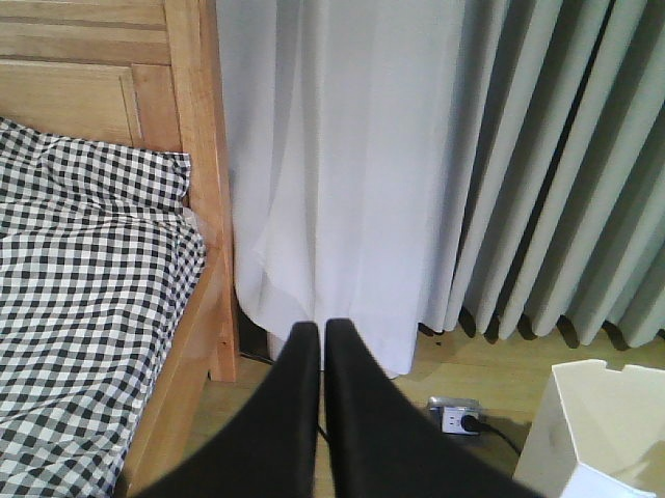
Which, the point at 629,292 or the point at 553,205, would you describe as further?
the point at 629,292

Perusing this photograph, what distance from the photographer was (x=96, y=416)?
0.566 metres

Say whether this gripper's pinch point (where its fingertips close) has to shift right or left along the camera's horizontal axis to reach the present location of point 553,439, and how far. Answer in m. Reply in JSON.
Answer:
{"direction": "right", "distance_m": 0.300}

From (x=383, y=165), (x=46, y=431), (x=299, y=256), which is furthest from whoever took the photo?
(x=299, y=256)

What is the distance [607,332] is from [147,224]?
1266mm

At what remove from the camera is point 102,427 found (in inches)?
22.06

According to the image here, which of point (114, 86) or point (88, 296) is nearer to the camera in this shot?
point (88, 296)

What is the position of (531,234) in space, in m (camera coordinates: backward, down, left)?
(-1.195, 0.019, -0.484)

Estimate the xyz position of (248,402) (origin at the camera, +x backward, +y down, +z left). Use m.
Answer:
(-0.084, 0.028, 0.012)

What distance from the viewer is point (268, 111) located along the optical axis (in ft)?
3.192

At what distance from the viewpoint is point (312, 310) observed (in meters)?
1.093

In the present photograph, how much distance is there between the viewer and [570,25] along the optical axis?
94.9cm

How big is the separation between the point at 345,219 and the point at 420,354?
0.521 meters

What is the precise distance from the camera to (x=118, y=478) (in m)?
0.602

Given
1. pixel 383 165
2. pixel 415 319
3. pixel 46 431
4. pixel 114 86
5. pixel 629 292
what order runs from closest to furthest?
pixel 46 431 → pixel 114 86 → pixel 383 165 → pixel 415 319 → pixel 629 292

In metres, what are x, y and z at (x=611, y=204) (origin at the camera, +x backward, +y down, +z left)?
(-1.145, -0.048, -0.638)

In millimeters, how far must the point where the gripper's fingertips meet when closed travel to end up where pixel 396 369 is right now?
1141

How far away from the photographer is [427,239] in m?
1.049

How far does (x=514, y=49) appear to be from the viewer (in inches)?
38.13

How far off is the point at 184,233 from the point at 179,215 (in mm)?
44

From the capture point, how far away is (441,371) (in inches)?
51.03

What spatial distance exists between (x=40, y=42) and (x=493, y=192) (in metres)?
0.892

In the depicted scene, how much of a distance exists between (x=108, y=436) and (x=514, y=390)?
1005 mm

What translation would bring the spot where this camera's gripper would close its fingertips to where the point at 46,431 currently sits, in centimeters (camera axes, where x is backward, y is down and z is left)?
(-40.4, 17.7, 27.8)

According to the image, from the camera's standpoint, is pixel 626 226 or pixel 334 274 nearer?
pixel 334 274

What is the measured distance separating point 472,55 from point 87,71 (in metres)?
0.674

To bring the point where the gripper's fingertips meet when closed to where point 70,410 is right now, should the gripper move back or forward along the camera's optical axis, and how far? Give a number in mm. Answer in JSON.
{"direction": "forward", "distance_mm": 433}
